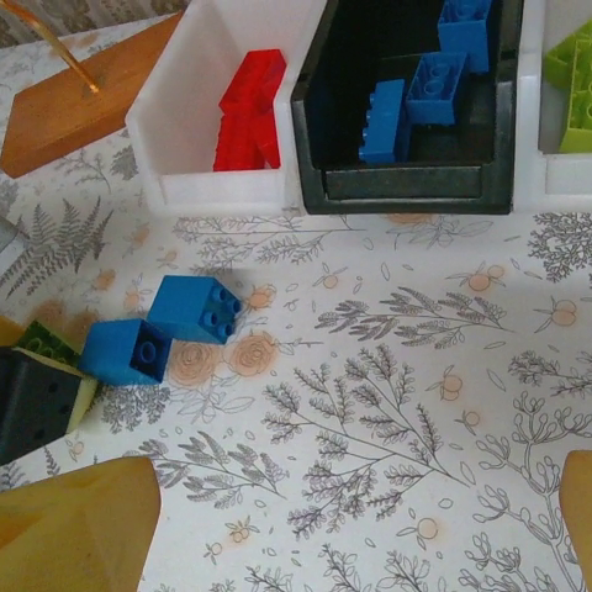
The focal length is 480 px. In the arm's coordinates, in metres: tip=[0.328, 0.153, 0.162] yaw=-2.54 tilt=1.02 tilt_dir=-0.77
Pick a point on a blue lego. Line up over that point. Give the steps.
Blue lego: at (126, 352)
Going straight down, the gripper lands at: (458, 539)
Offset right in the picture ~ -0.177 m
Offset up in the picture ~ 0.103 m
Picture right, in the arm's axes = (cos(yaw), sin(yaw)) = (cos(-2.54), sin(-2.54)) = (-0.824, -0.566)
Picture up, in the arm's axes = (-sin(yaw), cos(yaw)) = (0.566, -0.824)
Move = offset right * picture right + offset up * picture up = -0.177 * (-0.824, -0.566) + 0.103 * (0.566, -0.824) = (0.204, 0.015) m
Goal = tip + move = (0.328, 0.153) + (0.204, 0.015) = (0.532, 0.168) m
Length of the move = sqrt(0.204**2 + 0.015**2) = 0.205 m
Lined up already (within 0.02 m)? 0.205 >= 0.02, so no
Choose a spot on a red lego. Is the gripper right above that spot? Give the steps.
Red lego: at (264, 123)
Going straight down, the gripper lands at: (458, 539)
Offset right in the picture ~ -0.097 m
Offset up in the picture ~ 0.262 m
Picture right, in the arm's axes = (cos(yaw), sin(yaw)) = (cos(-2.54), sin(-2.54)) = (-0.824, -0.566)
Picture up, in the arm's axes = (-sin(yaw), cos(yaw)) = (0.566, -0.824)
Move = offset right * picture right + offset up * picture up = -0.097 * (-0.824, -0.566) + 0.262 * (0.566, -0.824) = (0.228, -0.161) m
Goal = tip + move = (0.328, 0.153) + (0.228, -0.161) = (0.556, -0.008) m
Length of the move = sqrt(0.228**2 + (-0.161)**2) = 0.279 m
Lined up (within 0.02 m)? 0.279 >= 0.02, so no
